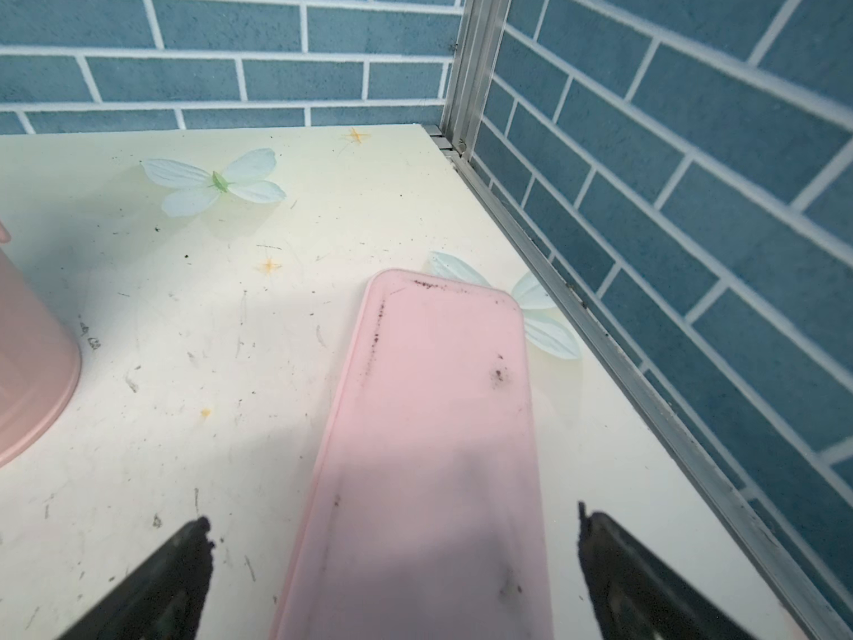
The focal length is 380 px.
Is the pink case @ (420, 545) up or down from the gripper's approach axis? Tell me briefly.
Shift down.
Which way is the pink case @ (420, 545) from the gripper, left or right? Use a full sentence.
To grasp the pink case @ (420, 545), the jaws have to slide right.
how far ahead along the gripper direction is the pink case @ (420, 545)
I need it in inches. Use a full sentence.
The gripper's remaining advance to be level with the pink case @ (420, 545) is 0.9 inches.
